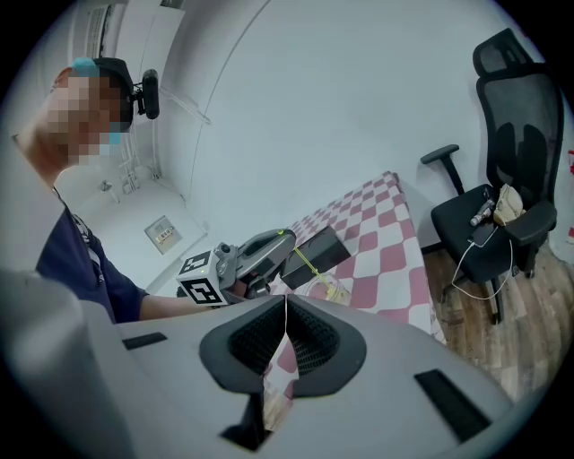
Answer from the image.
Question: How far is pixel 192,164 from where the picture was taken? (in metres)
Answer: 1.462

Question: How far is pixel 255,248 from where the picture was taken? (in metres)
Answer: 0.242

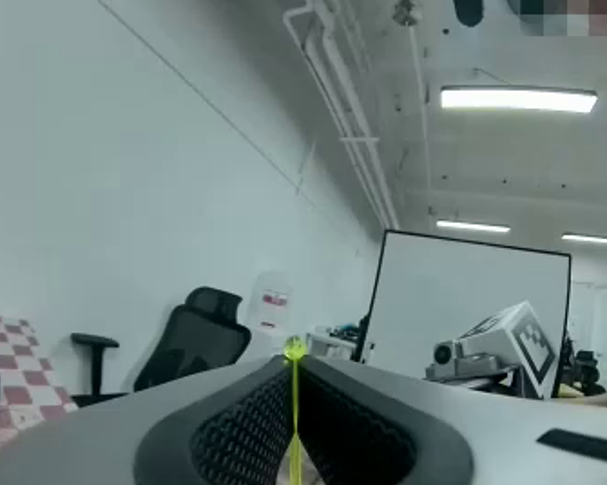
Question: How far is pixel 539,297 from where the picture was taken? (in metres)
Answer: 1.361

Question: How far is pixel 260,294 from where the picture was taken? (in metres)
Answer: 2.117

